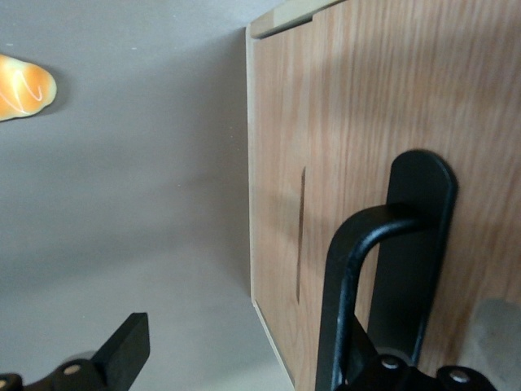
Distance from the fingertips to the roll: 250 mm.
